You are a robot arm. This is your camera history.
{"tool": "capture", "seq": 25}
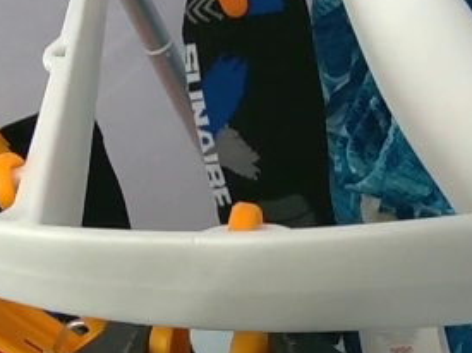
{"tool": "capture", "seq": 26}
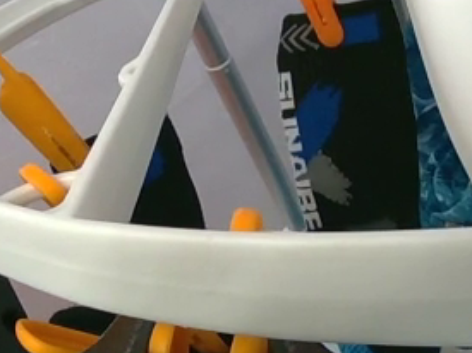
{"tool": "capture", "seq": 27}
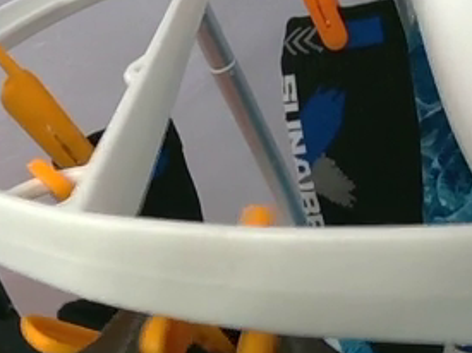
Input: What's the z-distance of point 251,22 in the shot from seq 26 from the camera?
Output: 0.629 meters
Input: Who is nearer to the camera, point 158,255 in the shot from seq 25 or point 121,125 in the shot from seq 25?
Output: Point 158,255 in the shot from seq 25
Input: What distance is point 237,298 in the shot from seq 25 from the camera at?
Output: 0.095 meters
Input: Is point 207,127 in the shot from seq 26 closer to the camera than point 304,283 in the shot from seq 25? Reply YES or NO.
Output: NO
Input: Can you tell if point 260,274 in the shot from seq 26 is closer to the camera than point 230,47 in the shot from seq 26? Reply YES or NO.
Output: YES
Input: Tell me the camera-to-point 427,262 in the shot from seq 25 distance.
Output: 0.089 meters
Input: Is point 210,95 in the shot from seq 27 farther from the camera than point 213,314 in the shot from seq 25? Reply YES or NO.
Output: YES
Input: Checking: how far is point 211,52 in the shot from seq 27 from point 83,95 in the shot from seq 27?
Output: 0.121 meters
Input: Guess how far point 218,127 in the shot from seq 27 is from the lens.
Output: 0.664 meters
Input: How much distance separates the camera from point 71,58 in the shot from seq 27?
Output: 0.578 meters
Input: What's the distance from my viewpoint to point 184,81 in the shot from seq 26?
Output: 0.633 meters
